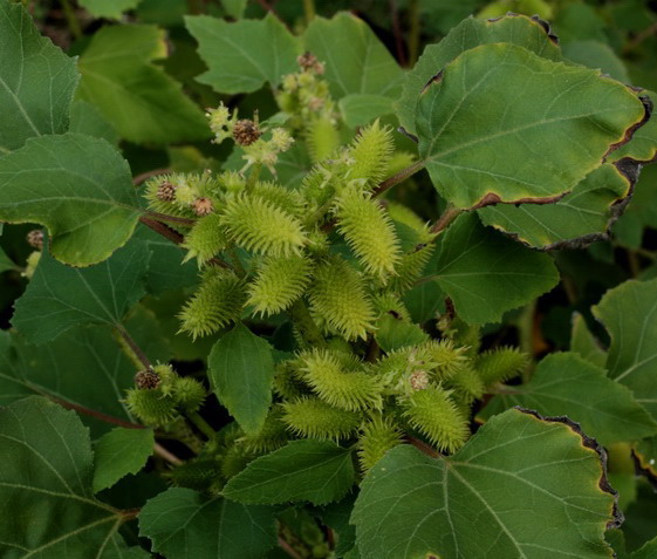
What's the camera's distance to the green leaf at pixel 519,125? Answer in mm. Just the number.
332
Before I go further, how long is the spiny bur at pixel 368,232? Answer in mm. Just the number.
24
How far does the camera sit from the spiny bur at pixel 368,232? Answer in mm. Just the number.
317
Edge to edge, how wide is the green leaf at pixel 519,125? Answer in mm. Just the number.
41
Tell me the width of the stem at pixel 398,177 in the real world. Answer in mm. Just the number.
3
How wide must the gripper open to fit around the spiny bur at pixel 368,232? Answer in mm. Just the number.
12
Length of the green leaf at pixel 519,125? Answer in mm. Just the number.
60
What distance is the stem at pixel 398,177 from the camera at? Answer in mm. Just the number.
339
